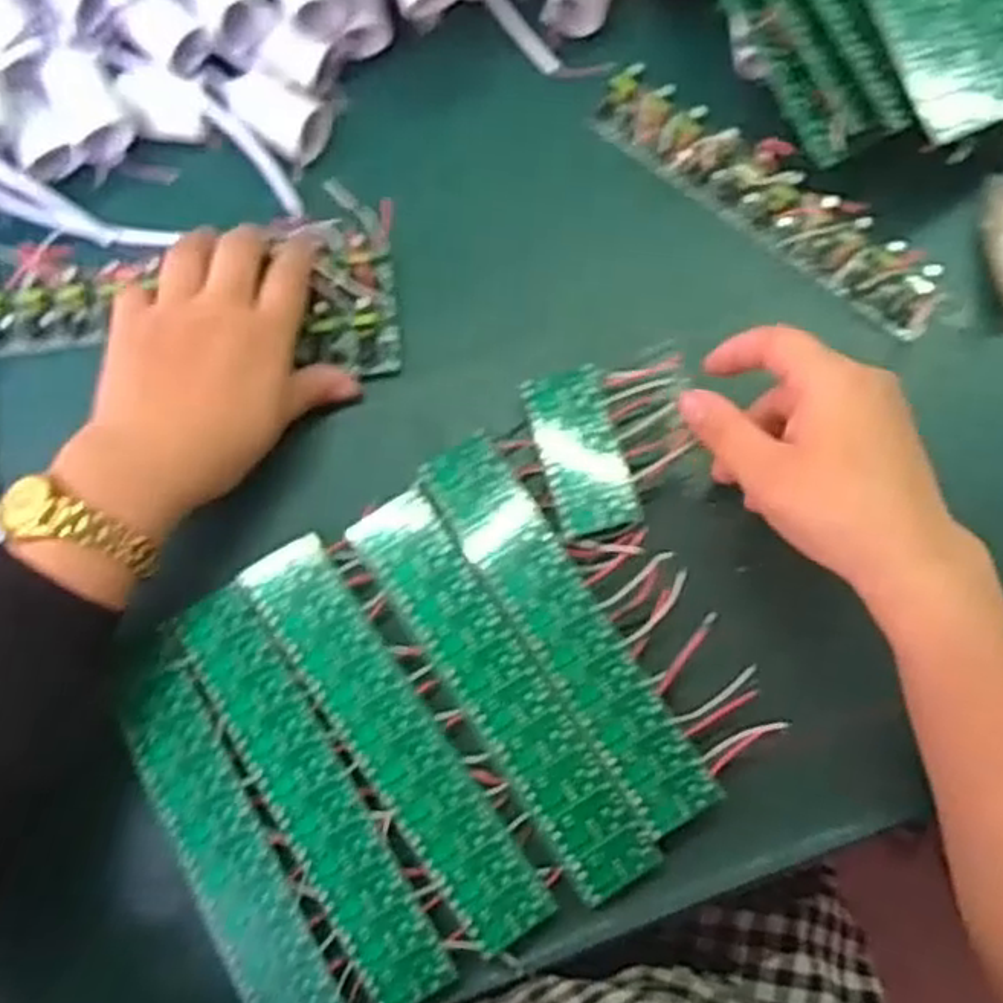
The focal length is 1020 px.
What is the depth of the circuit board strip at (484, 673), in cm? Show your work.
Opposite edges: (382, 505), (628, 887)
Real span ≈ 20.5 cm
Span in pixels = √((628 - 382)² + (887 - 505)²) = 454 px
Distance from the camera = focal length · real span / span in pixels = 1020 · 20.5 / 454 = 46.1 cm
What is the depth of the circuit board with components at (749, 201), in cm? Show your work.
Opposite edges: (607, 80), (937, 306)
Real span ≈ 20.3 cm
Span in pixels = √((937 - 607)² + (306 - 80)²) = 400 px
Distance from the camera = focal length · real span / span in pixels = 1020 · 20.3 / 400 = 51.8 cm
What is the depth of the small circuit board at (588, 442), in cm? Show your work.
Opposite edges: (554, 375), (604, 533)
Real span ≈ 7.9 cm
Span in pixels = √((604 - 554)² + (533 - 375)²) = 166 px
Distance from the camera = focal length · real span / span in pixels = 1020 · 7.9 / 166 = 48.5 cm
